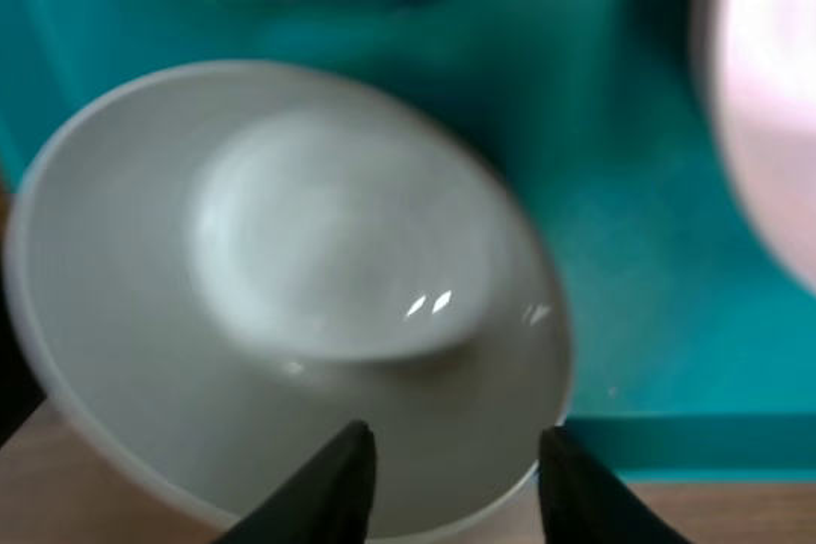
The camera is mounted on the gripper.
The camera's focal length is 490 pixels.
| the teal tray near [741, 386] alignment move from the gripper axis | 9 centimeters to the right, 3 centimeters down |
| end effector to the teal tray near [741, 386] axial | 5 centimeters |
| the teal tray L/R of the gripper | right |
